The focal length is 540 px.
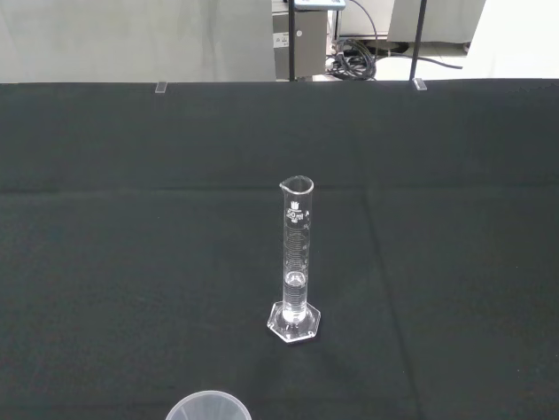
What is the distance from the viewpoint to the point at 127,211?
76.2cm

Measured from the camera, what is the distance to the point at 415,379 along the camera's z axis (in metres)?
0.564

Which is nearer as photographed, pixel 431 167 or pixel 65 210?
pixel 65 210

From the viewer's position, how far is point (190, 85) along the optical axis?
1045mm

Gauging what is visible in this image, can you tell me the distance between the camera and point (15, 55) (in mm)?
1996

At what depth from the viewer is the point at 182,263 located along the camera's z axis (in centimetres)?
68.6

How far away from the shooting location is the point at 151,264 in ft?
2.245

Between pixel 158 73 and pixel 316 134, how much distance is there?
4.663ft

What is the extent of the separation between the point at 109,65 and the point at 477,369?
190.8cm

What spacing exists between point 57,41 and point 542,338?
194.4 centimetres

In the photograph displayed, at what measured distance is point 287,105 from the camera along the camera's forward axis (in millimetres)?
995

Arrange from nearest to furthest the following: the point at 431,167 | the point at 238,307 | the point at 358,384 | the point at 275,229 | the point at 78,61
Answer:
1. the point at 358,384
2. the point at 238,307
3. the point at 275,229
4. the point at 431,167
5. the point at 78,61

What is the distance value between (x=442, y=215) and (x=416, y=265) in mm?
112

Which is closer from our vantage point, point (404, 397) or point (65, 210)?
point (404, 397)

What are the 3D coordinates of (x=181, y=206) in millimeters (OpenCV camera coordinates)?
(-140, -6, 772)

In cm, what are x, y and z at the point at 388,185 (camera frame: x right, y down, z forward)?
(16.4, -3.7, 81.4)

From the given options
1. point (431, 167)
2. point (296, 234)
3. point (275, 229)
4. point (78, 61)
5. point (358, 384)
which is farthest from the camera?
point (78, 61)

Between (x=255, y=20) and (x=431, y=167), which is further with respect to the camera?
(x=255, y=20)

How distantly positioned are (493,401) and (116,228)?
1.650 feet

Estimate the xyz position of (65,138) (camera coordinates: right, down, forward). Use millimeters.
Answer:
(-354, -118, 902)

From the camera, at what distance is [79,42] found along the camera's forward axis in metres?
2.032

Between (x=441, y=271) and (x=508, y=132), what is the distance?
377mm

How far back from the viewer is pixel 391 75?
2597 mm
